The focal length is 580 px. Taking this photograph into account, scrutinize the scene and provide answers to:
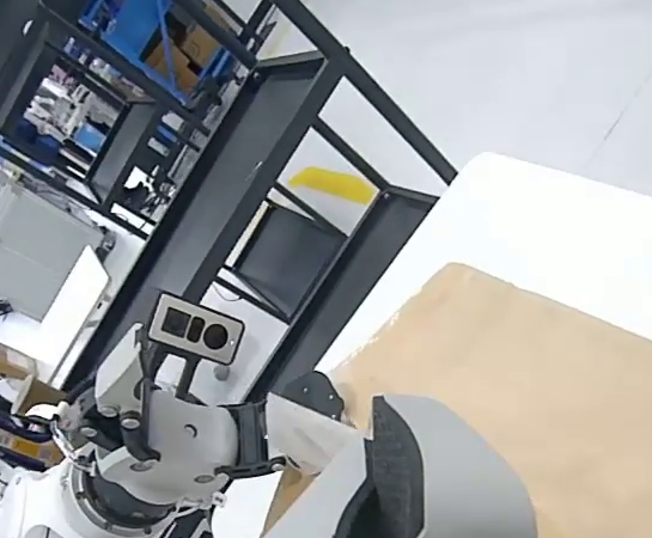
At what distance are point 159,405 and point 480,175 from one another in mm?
479

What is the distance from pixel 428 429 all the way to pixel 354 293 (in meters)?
1.008

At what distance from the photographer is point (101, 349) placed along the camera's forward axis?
3.407ft

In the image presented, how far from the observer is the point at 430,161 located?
88.9 cm

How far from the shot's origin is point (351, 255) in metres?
1.184

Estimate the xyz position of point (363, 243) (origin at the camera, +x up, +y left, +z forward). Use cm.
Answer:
(4.2, -6.7, 118.0)

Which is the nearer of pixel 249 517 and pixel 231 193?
pixel 249 517

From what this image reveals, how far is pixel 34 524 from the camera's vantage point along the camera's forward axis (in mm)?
364

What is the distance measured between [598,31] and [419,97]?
636 millimetres

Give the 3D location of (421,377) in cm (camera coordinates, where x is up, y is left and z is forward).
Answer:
(-6.3, -5.2, 32.3)

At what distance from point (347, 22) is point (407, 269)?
8.233 feet

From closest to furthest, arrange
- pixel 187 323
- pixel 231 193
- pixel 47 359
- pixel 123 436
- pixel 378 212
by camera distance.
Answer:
pixel 123 436 < pixel 187 323 < pixel 231 193 < pixel 378 212 < pixel 47 359

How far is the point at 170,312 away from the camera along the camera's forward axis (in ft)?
1.281

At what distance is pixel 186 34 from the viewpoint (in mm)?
3552

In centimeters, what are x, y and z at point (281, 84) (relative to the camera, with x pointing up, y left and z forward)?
(27.3, 6.9, 97.3)

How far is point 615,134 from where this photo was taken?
1.308 meters

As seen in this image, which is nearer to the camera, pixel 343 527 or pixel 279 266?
pixel 343 527

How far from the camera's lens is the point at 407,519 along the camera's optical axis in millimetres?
91

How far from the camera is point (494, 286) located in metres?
0.328

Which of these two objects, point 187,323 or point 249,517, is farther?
point 249,517

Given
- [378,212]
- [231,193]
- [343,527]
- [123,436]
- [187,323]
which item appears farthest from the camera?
[378,212]

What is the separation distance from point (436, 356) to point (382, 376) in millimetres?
39

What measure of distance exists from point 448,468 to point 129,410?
0.787 ft
